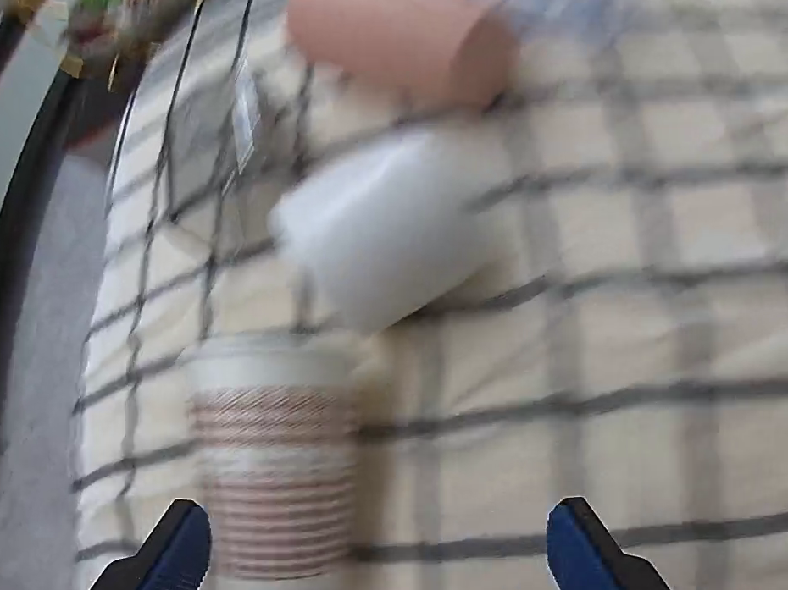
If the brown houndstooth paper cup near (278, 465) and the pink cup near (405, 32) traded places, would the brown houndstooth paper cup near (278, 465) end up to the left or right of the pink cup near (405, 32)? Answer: right
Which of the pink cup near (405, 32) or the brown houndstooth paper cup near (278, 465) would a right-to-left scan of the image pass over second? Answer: the brown houndstooth paper cup
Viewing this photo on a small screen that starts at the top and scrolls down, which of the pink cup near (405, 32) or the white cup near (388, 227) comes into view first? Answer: the pink cup
